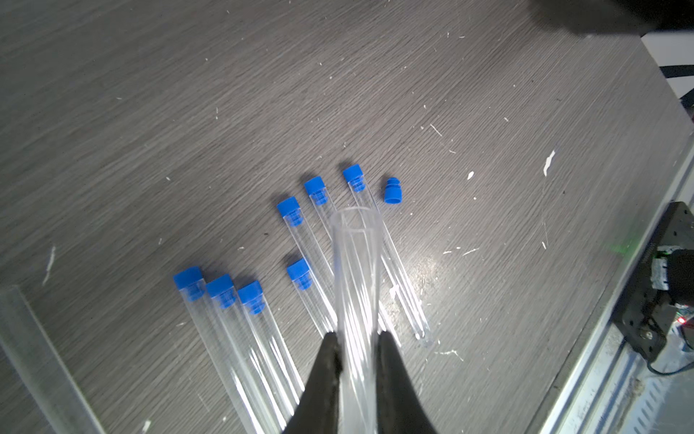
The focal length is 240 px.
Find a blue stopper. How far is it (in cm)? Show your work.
Pixel: (287, 207)
Edges: (284, 200), (297, 225)
Apparent size = sqrt((297 - 284)**2 + (225 - 200)**2) = 28 px
Actual size ~ 2.1 cm
Distance from the camera = focal length * actual size / apparent size = 240 * 2.1 / 28 = 18.0 cm
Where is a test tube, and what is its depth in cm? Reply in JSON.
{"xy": [410, 302], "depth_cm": 22.0}
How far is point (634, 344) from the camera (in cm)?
28.7
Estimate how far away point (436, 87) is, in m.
0.253
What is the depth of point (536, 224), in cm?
27.1
